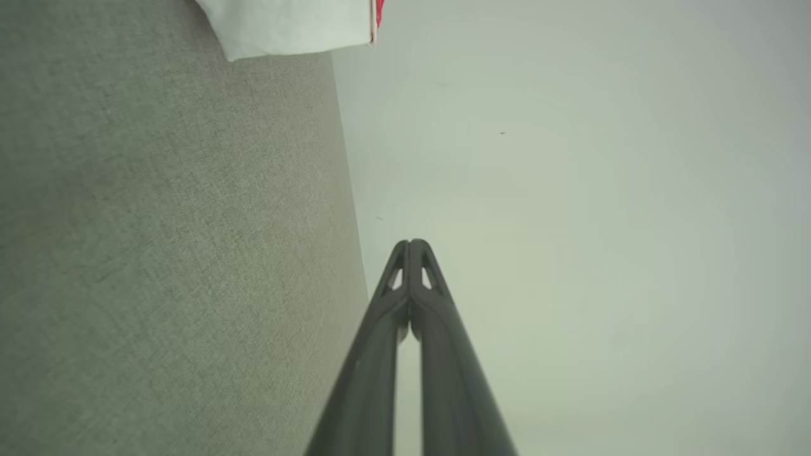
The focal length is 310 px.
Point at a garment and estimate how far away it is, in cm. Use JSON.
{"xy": [287, 28], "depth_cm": 13.8}
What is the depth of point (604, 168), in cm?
49.5
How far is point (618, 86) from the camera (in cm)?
44.8
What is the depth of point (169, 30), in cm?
13.2
